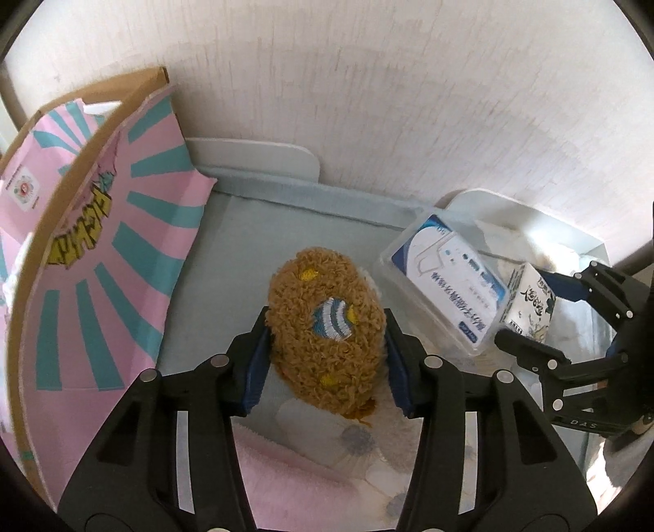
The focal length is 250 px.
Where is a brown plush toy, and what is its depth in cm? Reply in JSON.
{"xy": [327, 327], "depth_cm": 9.4}
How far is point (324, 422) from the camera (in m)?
0.10
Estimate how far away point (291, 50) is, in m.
0.10
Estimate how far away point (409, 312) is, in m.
0.13
